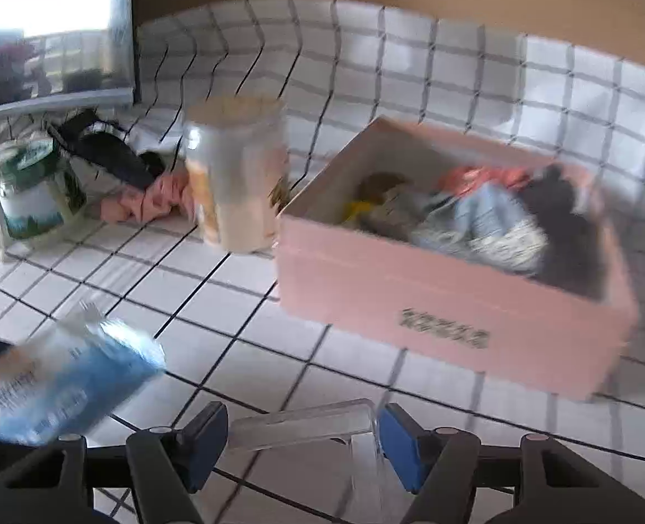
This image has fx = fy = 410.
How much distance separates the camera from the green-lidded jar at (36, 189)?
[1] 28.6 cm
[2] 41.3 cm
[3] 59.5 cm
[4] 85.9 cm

[1]

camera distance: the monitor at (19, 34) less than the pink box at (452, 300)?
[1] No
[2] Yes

[1]

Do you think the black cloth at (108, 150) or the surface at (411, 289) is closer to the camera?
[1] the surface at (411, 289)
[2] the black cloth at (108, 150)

[1]

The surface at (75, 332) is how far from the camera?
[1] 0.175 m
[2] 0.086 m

[1]

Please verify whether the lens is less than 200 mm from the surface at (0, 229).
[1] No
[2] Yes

[1]

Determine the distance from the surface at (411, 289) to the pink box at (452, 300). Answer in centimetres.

2.1 cm

